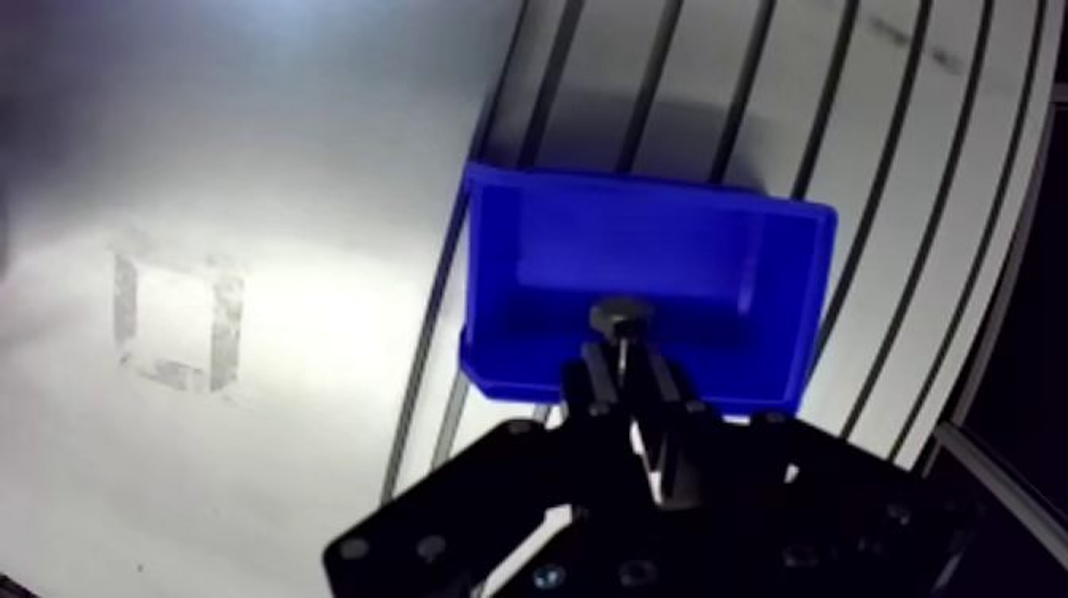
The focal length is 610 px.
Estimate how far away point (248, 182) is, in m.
0.31
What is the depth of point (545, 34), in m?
0.30
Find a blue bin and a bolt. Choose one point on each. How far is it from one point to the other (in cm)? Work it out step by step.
Blue bin: pixel (714, 252), depth ≈ 32.3 cm
Bolt: pixel (550, 573), depth ≈ 9.1 cm
Gap in the image plane ≈ 12.8 cm
Depth gap = 32.3 − 9.1 = 23.2 cm
Straight-line distance = √(gap in the image plane² + depth gap²) = √(12.8² + 23.2²) = 26.5 cm
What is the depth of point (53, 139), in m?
0.31
